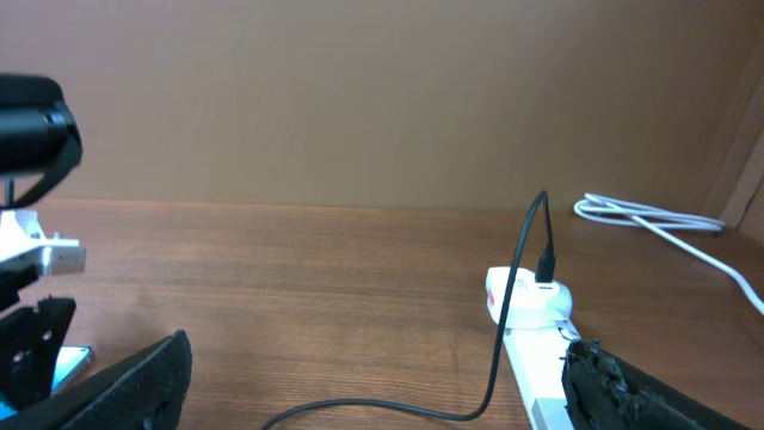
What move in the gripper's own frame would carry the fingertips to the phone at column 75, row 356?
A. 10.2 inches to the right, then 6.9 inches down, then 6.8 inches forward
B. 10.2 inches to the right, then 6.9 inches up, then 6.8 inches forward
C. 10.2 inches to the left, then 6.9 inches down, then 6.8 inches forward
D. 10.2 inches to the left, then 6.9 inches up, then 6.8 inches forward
C
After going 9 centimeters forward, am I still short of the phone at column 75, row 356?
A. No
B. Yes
B
